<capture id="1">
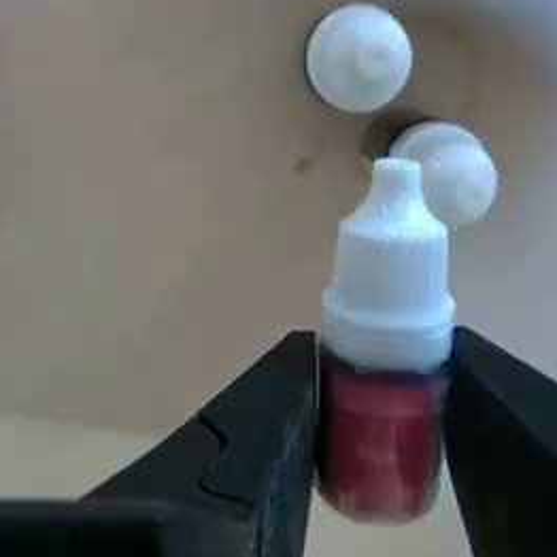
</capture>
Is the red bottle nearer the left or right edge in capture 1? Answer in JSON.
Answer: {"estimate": "right"}
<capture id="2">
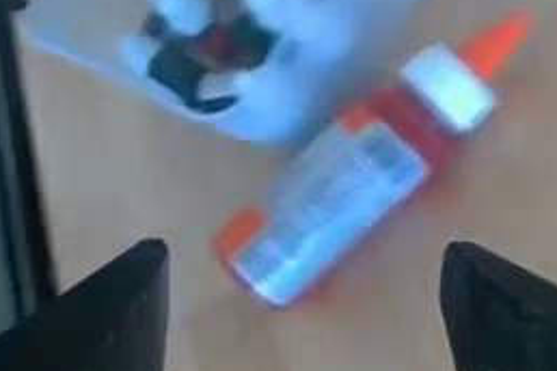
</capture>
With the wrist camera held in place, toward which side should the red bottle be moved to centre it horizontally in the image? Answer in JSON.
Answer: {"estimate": "left"}
